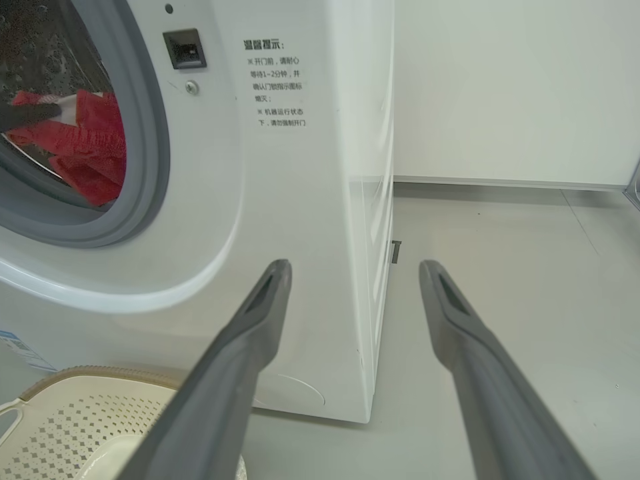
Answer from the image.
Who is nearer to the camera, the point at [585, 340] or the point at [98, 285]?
point at [98, 285]

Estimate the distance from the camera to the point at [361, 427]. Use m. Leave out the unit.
0.433

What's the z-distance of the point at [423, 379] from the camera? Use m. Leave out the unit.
0.478

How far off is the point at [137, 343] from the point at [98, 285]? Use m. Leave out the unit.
0.082

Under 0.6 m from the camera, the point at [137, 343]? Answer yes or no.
yes

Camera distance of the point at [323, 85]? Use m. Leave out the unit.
0.168

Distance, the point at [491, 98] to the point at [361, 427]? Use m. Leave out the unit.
0.673

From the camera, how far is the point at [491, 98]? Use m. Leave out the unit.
0.666

